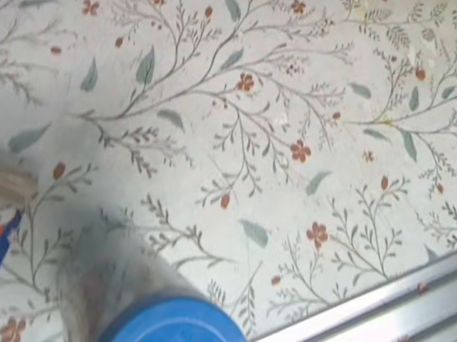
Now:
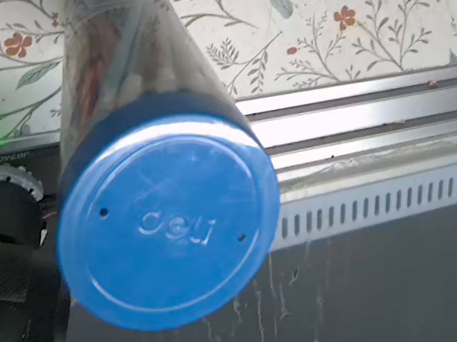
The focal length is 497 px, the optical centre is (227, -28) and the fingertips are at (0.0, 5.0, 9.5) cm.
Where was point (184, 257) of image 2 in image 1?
out of view
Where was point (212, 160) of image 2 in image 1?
[196, 339]
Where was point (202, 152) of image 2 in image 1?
[187, 332]
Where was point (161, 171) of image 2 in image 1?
out of view
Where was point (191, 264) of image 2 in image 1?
out of view
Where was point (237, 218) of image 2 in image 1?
out of view
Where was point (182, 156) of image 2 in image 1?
[171, 339]
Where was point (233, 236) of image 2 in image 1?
out of view
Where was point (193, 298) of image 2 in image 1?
out of view
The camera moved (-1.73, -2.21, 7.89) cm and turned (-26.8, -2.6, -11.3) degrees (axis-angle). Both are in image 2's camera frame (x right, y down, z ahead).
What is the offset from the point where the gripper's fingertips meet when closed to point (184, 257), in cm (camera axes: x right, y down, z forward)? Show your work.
Same point in image 1: out of view, so can't triangulate
Depth ≈ 14.3 cm
Right of the camera ≈ -1.2 cm
Down from the camera ≈ 7.7 cm
From the fingertips = (right, down, depth) - fingertips = (-1.2, 7.7, 14.3) - (0.0, 5.0, 9.5) = (-1.2, 2.7, 4.8) cm
Between the fingers? no
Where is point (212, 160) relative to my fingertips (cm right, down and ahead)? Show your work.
Same point in image 1: (196, 339)
Lens distortion: small, but non-square pixels can throw off triangulation
Depth ≈ 13.9 cm
Right of the camera ≈ -0.4 cm
Down from the camera ≈ 4.9 cm
From the fingertips = (right, down, depth) - fingertips = (-0.4, 4.9, 13.9) - (0.0, 5.0, 9.5) = (-0.4, -0.1, 4.4) cm
Between the fingers? no
